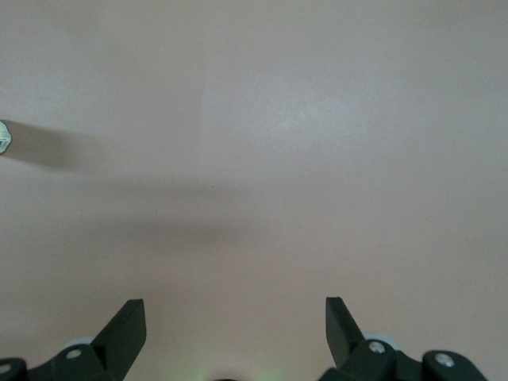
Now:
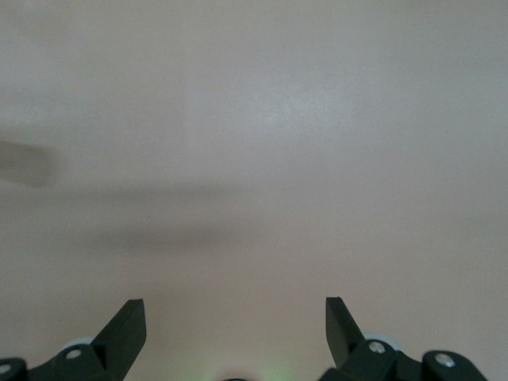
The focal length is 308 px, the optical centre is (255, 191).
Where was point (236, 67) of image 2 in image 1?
[255, 70]
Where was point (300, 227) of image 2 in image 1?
[306, 233]
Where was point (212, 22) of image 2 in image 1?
[236, 24]
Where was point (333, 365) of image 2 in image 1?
on the gripper
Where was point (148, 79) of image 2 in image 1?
[168, 76]
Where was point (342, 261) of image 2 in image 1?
[345, 271]
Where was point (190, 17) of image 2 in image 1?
[215, 17]
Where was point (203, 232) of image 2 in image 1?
[209, 230]
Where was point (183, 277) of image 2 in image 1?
[186, 273]
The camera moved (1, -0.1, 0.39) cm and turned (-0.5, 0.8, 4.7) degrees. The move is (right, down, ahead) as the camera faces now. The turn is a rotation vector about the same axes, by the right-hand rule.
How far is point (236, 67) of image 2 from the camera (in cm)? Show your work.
Same point in image 1: (255, 70)
Lens distortion: small
Corrected for the turn = (255, 70) rotated by (0.5, -0.8, -4.7) degrees = (241, 67)
Parallax in x = 241 - 236 = 5 px, too small to triangulate
Depth ≈ 59.4 cm
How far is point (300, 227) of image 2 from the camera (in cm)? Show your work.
Same point in image 1: (306, 233)
Lens distortion: small
Corrected for the turn = (306, 233) rotated by (0.5, -0.8, -4.7) degrees = (305, 226)
Parallax in x = 305 - 300 = 5 px, too small to triangulate
Depth ≈ 65.0 cm
